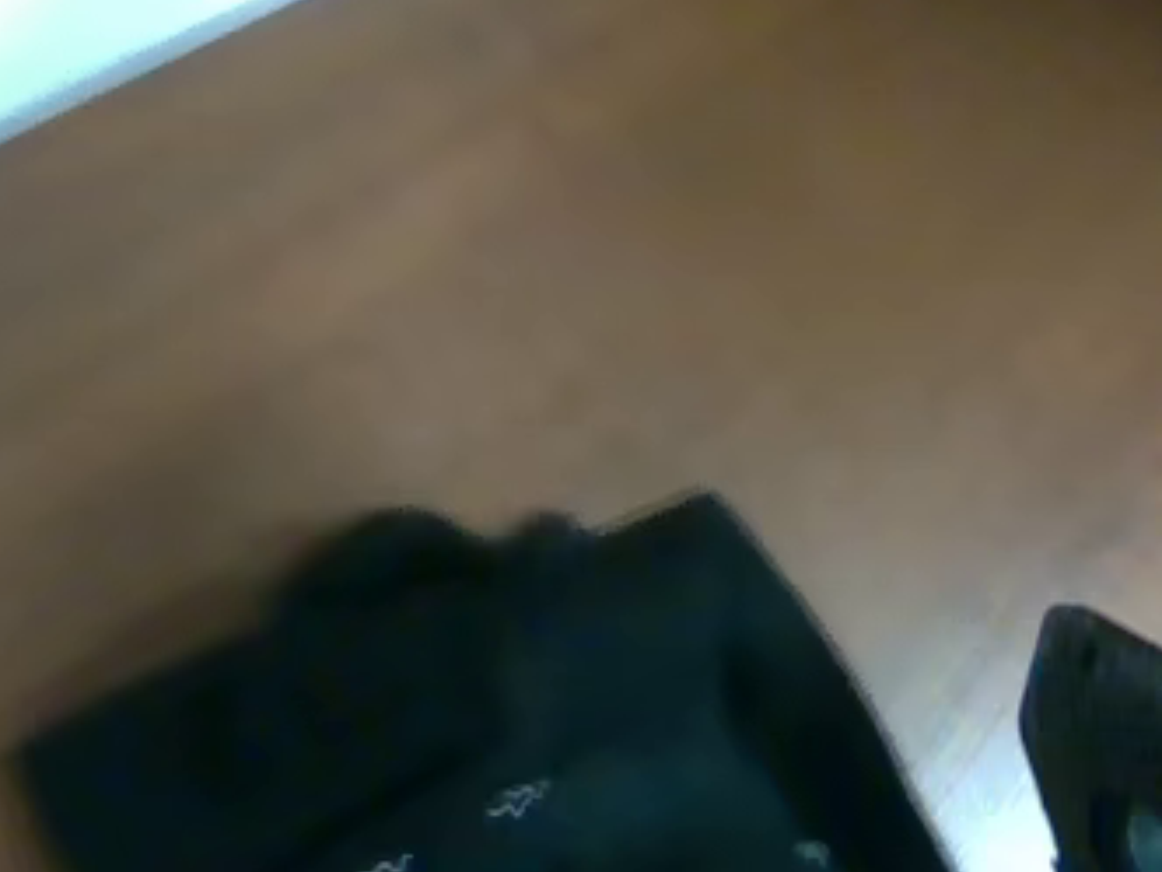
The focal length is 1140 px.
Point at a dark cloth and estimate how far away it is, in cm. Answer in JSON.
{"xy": [540, 712], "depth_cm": 32.1}
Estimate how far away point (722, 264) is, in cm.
50.9
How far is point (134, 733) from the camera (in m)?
0.35
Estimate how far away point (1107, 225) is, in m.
0.57
